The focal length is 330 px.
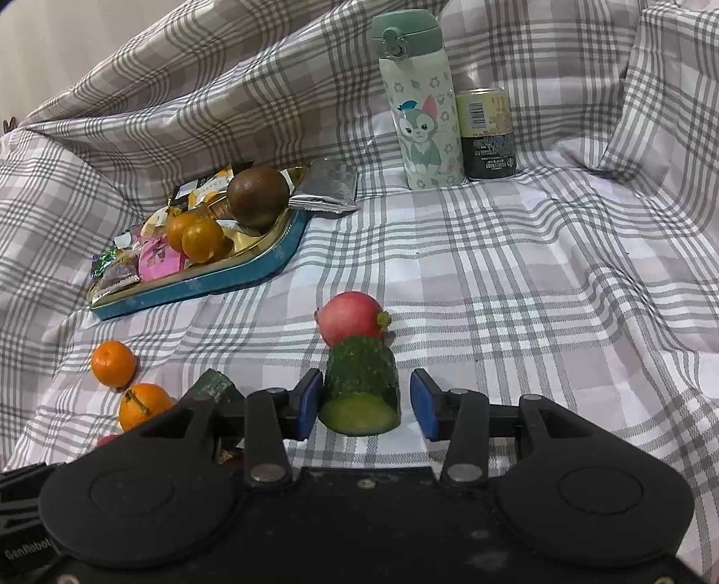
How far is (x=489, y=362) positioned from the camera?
16.5 cm

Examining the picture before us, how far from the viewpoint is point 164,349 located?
24.2 centimetres

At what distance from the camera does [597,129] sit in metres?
0.26

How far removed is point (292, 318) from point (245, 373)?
0.05m

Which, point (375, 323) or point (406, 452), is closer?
point (406, 452)

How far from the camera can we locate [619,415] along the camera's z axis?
0.389 feet

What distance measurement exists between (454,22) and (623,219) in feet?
0.80

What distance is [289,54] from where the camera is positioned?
27.3cm

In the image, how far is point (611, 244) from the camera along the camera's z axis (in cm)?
19.1

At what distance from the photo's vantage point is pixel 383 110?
0.34 metres

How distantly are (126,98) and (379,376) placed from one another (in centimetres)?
53.3

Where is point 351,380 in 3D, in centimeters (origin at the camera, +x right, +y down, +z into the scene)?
(-0.7, 3.4, 13.0)

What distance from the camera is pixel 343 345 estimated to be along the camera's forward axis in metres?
0.14

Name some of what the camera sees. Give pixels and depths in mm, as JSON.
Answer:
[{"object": "cat-print bottle", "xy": [420, 99], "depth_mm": 254}, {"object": "can", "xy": [485, 130], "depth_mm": 282}, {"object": "small red fruit", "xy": [353, 317], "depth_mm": 176}, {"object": "foil packet", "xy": [328, 187], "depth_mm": 329}]

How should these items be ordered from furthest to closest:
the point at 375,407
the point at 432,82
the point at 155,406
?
1. the point at 432,82
2. the point at 155,406
3. the point at 375,407

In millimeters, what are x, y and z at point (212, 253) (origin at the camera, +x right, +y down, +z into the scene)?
(-130, -36, 257)

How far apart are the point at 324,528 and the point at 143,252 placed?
357 mm

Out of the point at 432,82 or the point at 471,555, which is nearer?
the point at 471,555
